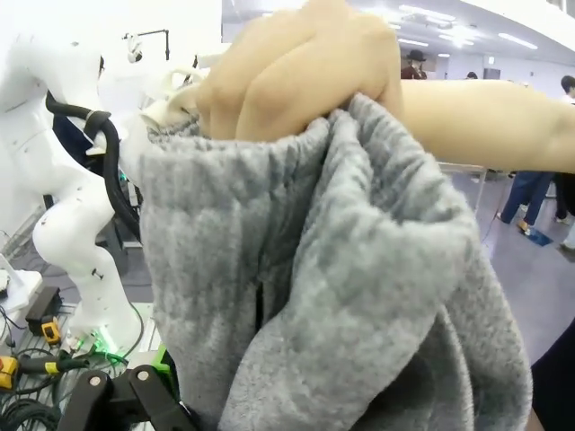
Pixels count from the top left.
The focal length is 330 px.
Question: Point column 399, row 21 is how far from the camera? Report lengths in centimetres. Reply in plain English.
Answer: Estimated at 470 cm.

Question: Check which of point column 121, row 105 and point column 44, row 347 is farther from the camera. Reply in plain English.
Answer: Point column 121, row 105 is further.

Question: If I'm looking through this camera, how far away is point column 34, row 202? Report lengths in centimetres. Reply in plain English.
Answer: About 266 cm from the camera.

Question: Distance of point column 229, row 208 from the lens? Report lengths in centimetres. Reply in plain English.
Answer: I'd say 8 cm.

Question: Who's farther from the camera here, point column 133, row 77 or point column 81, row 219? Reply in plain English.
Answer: Point column 133, row 77 is more distant.

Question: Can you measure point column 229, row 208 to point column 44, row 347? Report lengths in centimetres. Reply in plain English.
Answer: Around 90 cm.

